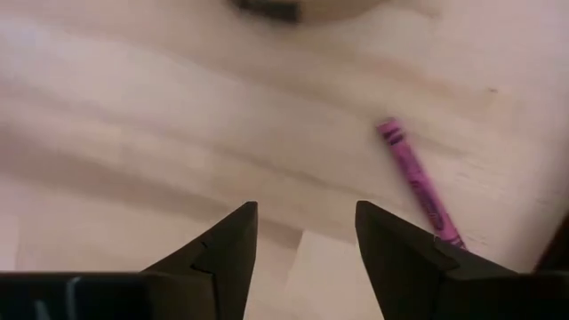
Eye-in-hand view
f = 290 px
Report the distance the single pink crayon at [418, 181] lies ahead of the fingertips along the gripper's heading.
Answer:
34 millimetres
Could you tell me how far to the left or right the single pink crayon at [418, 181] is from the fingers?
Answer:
57 millimetres to the right
